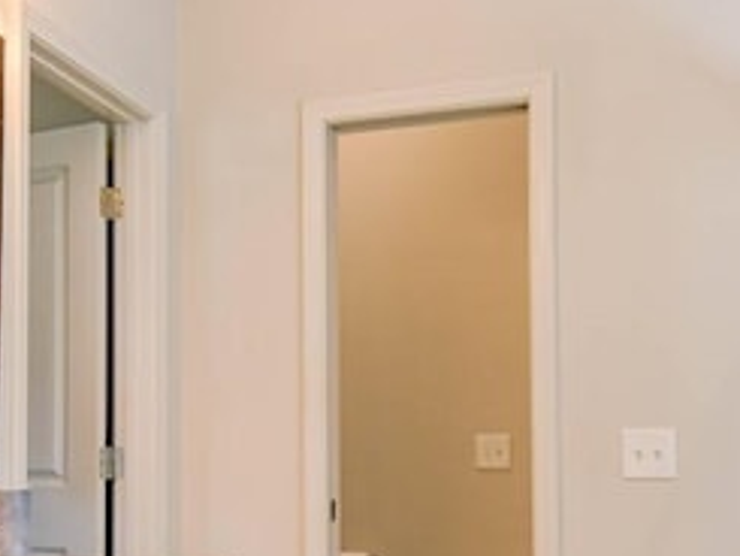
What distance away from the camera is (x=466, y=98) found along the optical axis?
8.56ft

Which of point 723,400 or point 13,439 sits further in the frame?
point 723,400

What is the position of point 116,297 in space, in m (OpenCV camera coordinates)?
(-0.69, 0.06, 2.60)

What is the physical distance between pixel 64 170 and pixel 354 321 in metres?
1.33

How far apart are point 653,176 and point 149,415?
1.41 metres

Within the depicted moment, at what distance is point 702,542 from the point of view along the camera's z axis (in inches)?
91.2

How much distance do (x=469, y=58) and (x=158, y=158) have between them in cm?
87

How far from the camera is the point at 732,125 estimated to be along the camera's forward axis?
8.09 feet

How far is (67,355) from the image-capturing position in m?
2.55

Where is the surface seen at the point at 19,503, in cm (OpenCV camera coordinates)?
(-69, 44, 183)

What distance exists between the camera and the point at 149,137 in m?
2.68

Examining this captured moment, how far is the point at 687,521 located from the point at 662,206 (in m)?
0.76

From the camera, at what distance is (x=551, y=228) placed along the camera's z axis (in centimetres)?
250

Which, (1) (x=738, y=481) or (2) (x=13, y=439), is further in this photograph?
(1) (x=738, y=481)

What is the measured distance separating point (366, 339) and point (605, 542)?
1.44 m

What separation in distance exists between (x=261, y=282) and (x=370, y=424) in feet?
3.53

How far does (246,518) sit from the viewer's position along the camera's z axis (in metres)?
2.57

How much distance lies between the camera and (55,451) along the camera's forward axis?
2.50 metres

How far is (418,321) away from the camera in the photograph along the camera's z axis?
3.55 m

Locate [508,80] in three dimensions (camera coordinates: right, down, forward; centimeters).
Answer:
(34, -49, 259)
